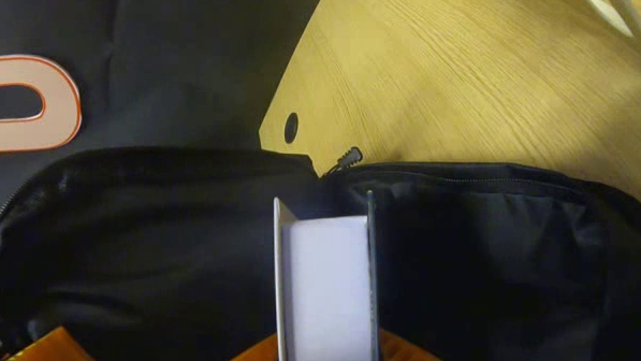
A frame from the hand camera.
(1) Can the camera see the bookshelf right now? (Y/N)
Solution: N
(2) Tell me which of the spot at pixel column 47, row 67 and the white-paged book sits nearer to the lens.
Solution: white-paged book
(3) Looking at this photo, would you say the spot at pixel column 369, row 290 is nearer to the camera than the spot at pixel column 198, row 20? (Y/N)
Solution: Y
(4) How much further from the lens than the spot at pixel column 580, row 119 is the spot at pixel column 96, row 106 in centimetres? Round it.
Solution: 36
